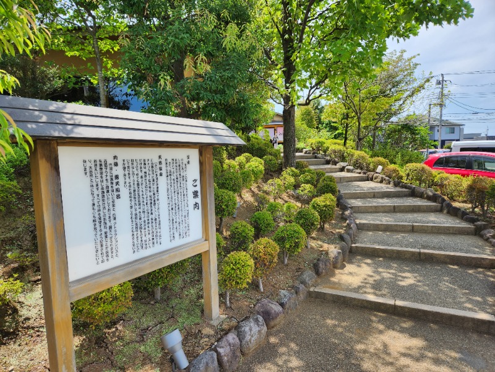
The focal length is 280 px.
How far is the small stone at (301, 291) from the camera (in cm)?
475.4
